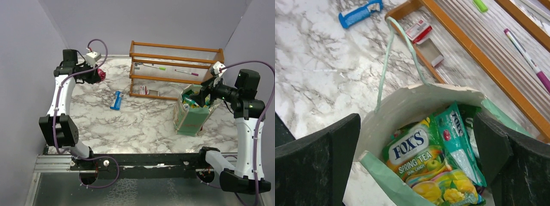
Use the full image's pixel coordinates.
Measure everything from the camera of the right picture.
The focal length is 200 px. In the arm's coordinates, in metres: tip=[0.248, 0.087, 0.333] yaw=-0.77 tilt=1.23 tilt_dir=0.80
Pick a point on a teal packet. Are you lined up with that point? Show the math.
Teal packet: pixel (460, 139)
Where the gripper would land, going straight down: (419, 141)
Error right in the image ~ 0.066 m
Error up in the image ~ 0.004 m
Image right, in the arm's axes = (cos(yaw), sin(yaw)) = (cos(-0.77), sin(-0.77)) = (0.718, -0.696)
Image up, in the arm's axes = (-sin(yaw), cos(yaw)) = (0.696, 0.718)
Move = error right * image right + error up * image up = 0.066 * (0.718, -0.696) + 0.004 * (0.696, 0.718) = (0.050, -0.043) m
New position = tip + move = (0.248, 0.087) + (0.050, -0.043) = (0.298, 0.044) m
Distance to move = sqrt(0.050**2 + (-0.043)**2) = 0.066 m
Lined up (within 0.02 m)? 0.066 >= 0.02, so no
